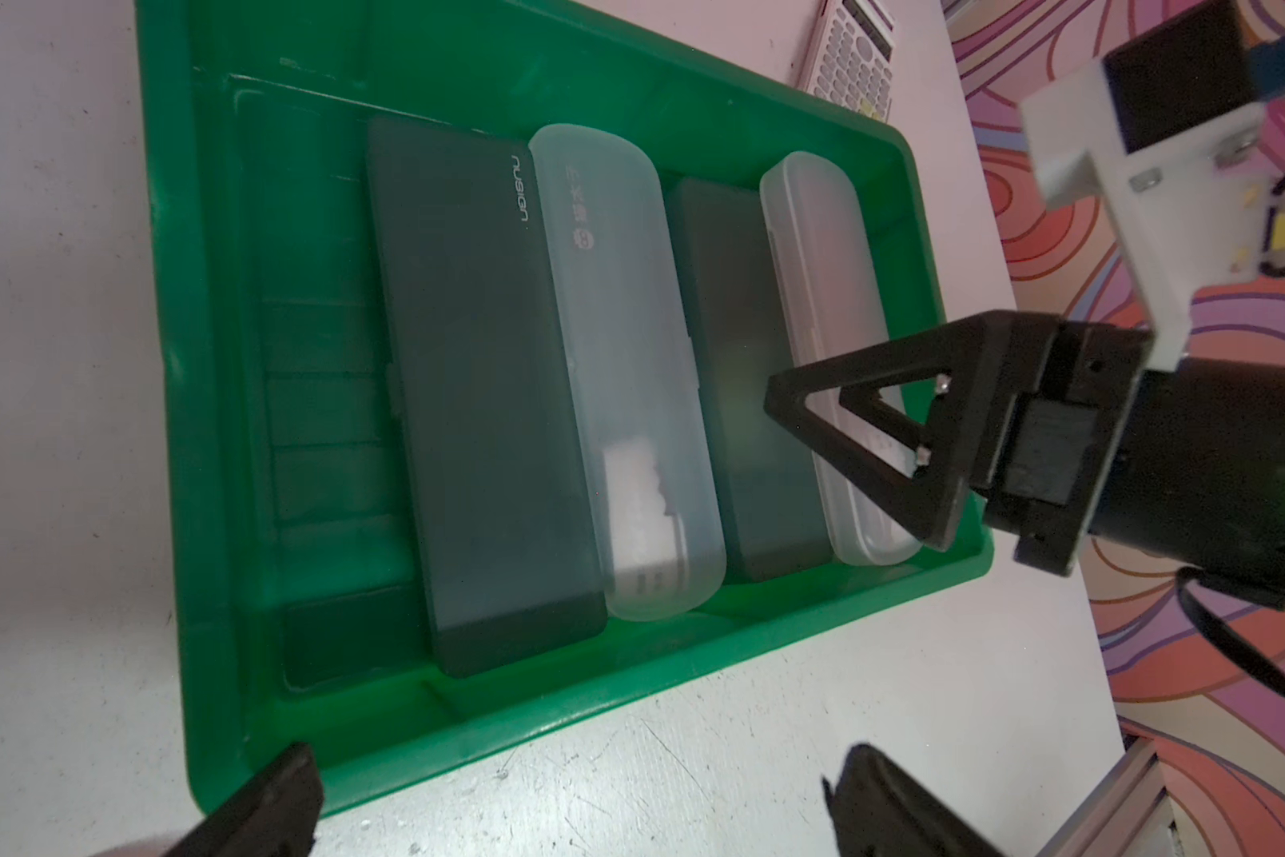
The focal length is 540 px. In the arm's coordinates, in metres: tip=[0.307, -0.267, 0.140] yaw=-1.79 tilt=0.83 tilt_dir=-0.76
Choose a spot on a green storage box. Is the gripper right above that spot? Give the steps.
Green storage box: pixel (266, 77)
Where the gripper would land: (449, 702)
Offset right in the picture ≈ -0.071 m
Offset up in the picture ≈ 0.211 m
Picture right, in the arm's axes = (cos(yaw), sin(yaw)) = (cos(-1.79), sin(-1.79)) = (-0.217, -0.976)
Picture up, in the arm's axes = (-sin(yaw), cos(yaw)) = (0.976, -0.217)
Move = offset right × picture right + offset up × picture up = -0.071 × (-0.217, -0.976) + 0.211 × (0.976, -0.217) = (0.221, 0.024) m
Goal = tip + move = (0.307, -0.267) + (0.221, 0.024) = (0.528, -0.243) m
Length of the move = √(0.221² + 0.024²) = 0.222 m
Lined up (within 0.02 m)? 0.222 ≥ 0.02, so no
